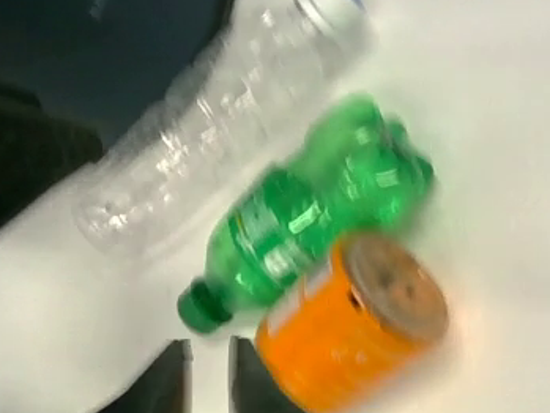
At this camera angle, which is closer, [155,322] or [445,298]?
[445,298]

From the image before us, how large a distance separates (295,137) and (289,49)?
0.186 feet

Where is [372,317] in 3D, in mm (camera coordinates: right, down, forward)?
(39, 45, 250)

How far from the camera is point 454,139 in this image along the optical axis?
0.320 metres

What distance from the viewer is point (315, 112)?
37.1 cm

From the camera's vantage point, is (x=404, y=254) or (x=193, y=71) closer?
(x=404, y=254)

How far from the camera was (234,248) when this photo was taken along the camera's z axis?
315 mm

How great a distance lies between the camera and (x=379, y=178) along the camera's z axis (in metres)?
0.288

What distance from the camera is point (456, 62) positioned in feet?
1.075

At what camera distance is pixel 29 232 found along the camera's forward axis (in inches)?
20.57

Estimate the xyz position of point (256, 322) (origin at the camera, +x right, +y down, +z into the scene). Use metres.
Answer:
(-0.012, 0.070, 0.369)

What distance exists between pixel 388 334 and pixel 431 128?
0.405 feet

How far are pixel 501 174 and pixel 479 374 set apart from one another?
3.73 inches

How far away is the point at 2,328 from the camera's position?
526mm

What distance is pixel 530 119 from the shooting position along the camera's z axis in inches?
11.86

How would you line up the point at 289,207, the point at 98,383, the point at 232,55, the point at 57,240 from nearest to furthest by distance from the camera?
1. the point at 289,207
2. the point at 232,55
3. the point at 98,383
4. the point at 57,240

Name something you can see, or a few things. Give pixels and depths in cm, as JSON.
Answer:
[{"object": "orange bottle", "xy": [355, 325], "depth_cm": 25.4}]

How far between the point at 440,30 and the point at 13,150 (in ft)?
0.735
